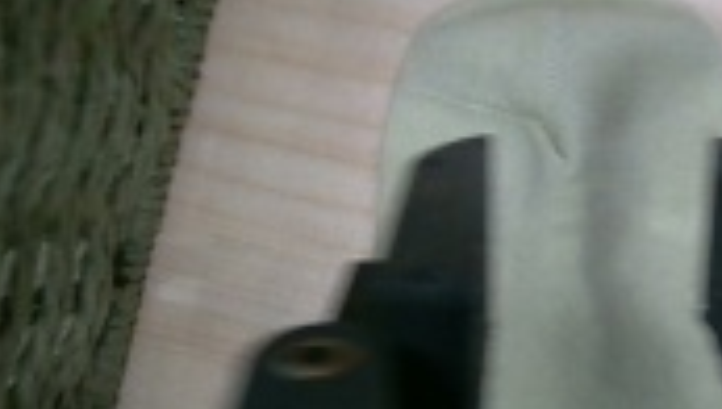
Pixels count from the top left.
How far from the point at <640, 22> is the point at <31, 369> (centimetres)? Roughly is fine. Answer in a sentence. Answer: The distance separating the point at <31, 369> and the point at <640, 22> is roughly 11 cm.
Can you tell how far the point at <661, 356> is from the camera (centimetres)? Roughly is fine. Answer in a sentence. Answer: Seen from the camera, the point at <661, 356> lies at a depth of 15 cm.
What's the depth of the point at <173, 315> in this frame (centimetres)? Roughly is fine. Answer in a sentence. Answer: The camera sees the point at <173, 315> at a depth of 18 cm.
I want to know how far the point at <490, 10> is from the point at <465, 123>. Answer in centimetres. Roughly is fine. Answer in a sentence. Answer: distance from the point at <490, 10> to the point at <465, 123> is roughly 2 cm
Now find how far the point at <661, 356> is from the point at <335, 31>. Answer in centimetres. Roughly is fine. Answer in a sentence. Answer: The Euclidean distance from the point at <335, 31> to the point at <661, 356> measures 8 cm.
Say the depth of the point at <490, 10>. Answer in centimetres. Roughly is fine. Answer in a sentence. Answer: The point at <490, 10> lies at roughly 16 cm from the camera.
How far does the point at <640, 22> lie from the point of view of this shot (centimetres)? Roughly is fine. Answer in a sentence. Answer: The estimated depth of the point at <640, 22> from the camera is 15 cm.
